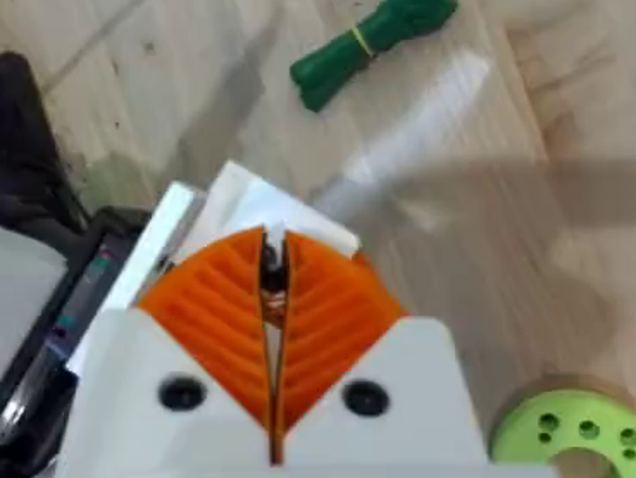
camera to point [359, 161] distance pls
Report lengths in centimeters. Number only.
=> 36.9
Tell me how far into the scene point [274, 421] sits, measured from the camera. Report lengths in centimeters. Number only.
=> 11.4
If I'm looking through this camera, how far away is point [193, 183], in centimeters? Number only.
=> 39.2
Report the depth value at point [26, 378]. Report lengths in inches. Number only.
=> 8.0
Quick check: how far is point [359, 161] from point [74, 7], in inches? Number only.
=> 8.5
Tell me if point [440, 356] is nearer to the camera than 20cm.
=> Yes
